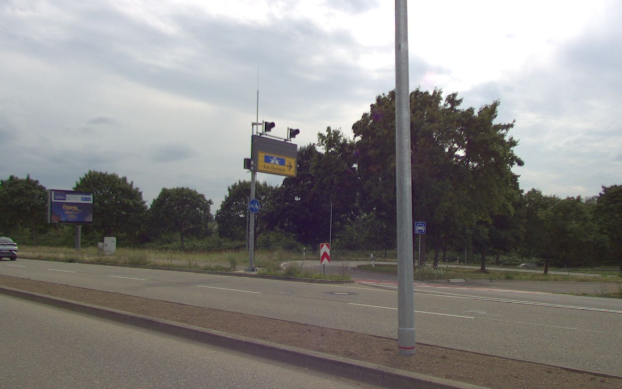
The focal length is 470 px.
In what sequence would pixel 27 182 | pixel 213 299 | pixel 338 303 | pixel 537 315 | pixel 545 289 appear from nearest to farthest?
1. pixel 537 315
2. pixel 338 303
3. pixel 213 299
4. pixel 545 289
5. pixel 27 182

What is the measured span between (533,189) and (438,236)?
79.0 ft

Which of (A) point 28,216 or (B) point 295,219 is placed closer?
(B) point 295,219

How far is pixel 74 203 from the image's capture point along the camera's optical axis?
41.9 m

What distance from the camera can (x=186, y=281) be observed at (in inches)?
705

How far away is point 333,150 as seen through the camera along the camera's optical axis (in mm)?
34205

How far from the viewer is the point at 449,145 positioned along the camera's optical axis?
102 feet

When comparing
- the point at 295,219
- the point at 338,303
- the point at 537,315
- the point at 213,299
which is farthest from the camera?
the point at 295,219

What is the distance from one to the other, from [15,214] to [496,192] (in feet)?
229

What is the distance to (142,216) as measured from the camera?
247ft

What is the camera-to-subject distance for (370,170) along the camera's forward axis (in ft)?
119

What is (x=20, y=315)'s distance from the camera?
929cm

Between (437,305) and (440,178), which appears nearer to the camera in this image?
(437,305)

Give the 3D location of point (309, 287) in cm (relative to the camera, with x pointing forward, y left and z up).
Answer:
(1594, 4, -310)

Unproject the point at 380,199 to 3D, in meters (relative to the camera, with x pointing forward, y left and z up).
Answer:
(35.02, -5.21, -0.39)

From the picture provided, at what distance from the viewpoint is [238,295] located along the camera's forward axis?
12.9 metres

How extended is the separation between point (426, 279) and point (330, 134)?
1399 centimetres

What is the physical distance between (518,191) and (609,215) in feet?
125

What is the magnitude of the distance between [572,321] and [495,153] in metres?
21.3

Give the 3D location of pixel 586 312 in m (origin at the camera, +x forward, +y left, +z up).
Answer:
(10.44, -6.21, -2.59)

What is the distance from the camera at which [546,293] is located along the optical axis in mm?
17637

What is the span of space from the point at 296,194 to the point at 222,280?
41511 millimetres

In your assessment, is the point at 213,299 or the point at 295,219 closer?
the point at 213,299
